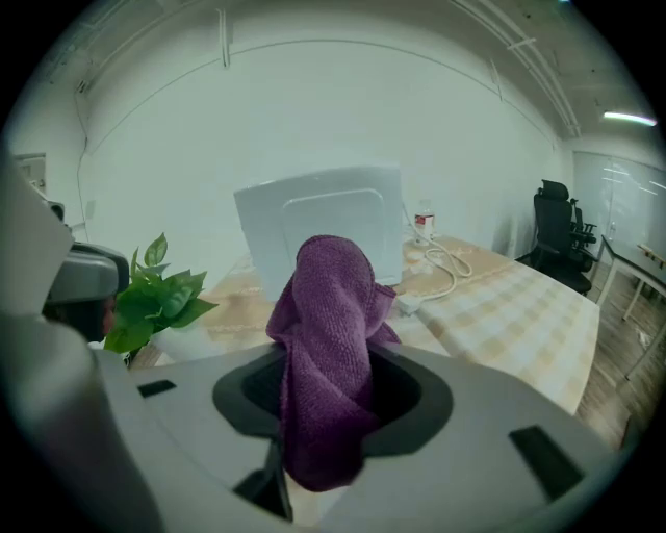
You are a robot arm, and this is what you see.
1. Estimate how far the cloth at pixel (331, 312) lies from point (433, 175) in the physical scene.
I'd say 1275 millimeters.
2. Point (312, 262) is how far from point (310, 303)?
It comes to 26 millimeters.
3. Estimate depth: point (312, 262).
Depth: 97 millimeters.
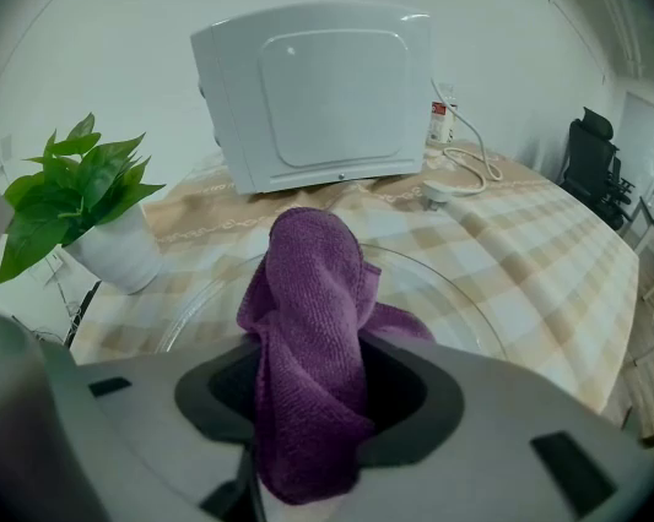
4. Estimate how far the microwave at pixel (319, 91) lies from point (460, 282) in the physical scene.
I'd say 255 millimeters.
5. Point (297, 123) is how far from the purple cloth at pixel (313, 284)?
It comes to 215 millimeters.
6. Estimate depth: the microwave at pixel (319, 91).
Depth: 166 millimeters.
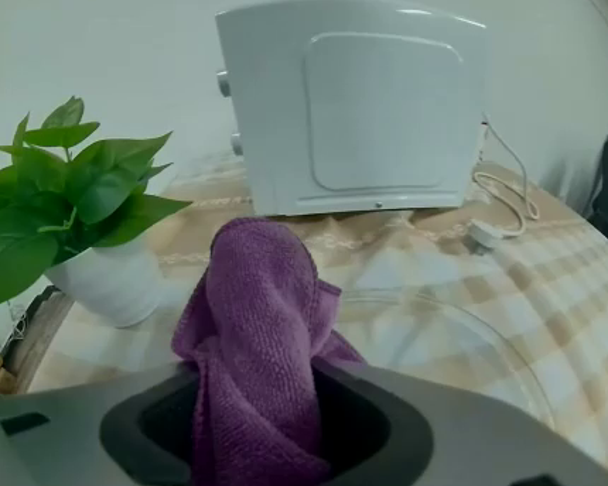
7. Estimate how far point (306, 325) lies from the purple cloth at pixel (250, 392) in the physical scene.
I'd say 36 millimeters.
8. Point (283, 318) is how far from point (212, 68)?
It comes to 916 millimeters.
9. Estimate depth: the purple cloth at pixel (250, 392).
Depth: 65 millimeters.
